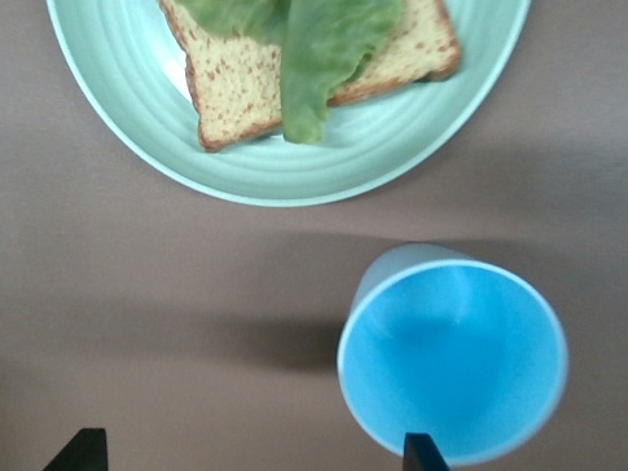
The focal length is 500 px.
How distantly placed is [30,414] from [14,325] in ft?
0.183

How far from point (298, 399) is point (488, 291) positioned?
11.5 centimetres

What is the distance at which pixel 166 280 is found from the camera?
259 millimetres

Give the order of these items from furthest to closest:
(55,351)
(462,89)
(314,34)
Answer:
(55,351) → (462,89) → (314,34)

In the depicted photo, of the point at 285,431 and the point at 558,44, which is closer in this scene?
the point at 558,44

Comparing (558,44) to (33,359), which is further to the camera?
(33,359)

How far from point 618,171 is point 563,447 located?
0.145 meters

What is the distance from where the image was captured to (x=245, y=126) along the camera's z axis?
8.68 inches

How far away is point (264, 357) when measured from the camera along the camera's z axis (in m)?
0.265

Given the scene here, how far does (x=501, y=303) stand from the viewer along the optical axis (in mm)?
218

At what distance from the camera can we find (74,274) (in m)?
0.261

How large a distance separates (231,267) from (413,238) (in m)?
0.093

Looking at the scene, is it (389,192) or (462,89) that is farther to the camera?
(389,192)

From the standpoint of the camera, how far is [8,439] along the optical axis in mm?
281

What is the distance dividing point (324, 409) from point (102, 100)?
0.190 m

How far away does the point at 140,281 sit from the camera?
0.260 meters

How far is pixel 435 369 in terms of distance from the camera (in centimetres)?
24.0

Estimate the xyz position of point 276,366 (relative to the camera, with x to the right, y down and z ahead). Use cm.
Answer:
(-2.0, 7.1, 26.5)

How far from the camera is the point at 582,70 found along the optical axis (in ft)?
0.765

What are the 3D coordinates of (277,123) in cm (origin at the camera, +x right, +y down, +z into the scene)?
(-1.6, -4.8, 22.1)

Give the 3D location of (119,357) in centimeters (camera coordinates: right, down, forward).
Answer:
(-10.8, 6.8, 26.8)

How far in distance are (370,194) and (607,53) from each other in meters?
0.119

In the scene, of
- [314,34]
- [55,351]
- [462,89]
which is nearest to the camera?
[314,34]
